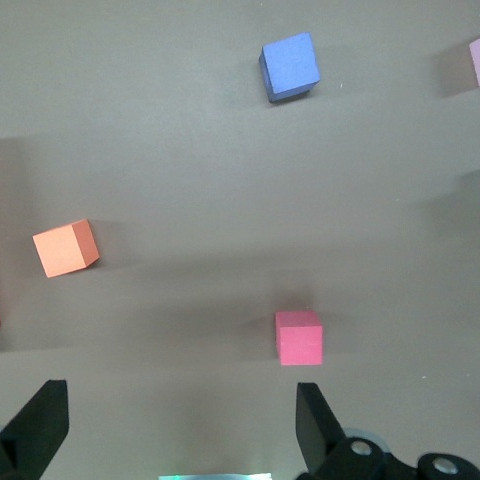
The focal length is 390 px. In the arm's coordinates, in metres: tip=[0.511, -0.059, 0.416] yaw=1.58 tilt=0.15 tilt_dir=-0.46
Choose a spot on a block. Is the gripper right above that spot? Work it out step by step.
Block: at (288, 59)
Where the gripper would land: (221, 222)
Offset right in the picture ≈ 0.087 m
Offset up in the picture ≈ 0.209 m
Picture right, in the arm's axes = (cos(yaw), sin(yaw)) = (cos(1.58), sin(1.58)) = (-0.009, 1.000)
Picture up, in the arm's axes = (-sin(yaw), cos(yaw)) = (-1.000, -0.009)
Move = offset right × picture right + offset up × picture up = 0.087 × (-0.009, 1.000) + 0.209 × (-1.000, -0.009) = (-0.210, 0.085) m
Goal = tip + move = (0.511, -0.059) + (-0.210, 0.085) = (0.301, 0.026) m
Length of the move = √((-0.210)² + 0.085²) = 0.227 m
Lined up (within 0.02 m)? 0.227 ≥ 0.02, so no
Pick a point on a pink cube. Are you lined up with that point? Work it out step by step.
Pink cube: at (299, 329)
Where the gripper would land: (221, 222)
Offset right in the picture ≈ 0.109 m
Offset up in the picture ≈ -0.139 m
Picture right, in the arm's axes = (cos(yaw), sin(yaw)) = (cos(1.58), sin(1.58)) = (-0.009, 1.000)
Picture up, in the arm's axes = (-sin(yaw), cos(yaw)) = (-1.000, -0.009)
Move = offset right × picture right + offset up × picture up = 0.109 × (-0.009, 1.000) + (-0.139) × (-1.000, -0.009) = (0.138, 0.110) m
Goal = tip + move = (0.511, -0.059) + (0.138, 0.110) = (0.649, 0.051) m
Length of the move = √(0.138² + 0.110²) = 0.176 m
Lined up (within 0.02 m)? 0.176 ≥ 0.02, so no
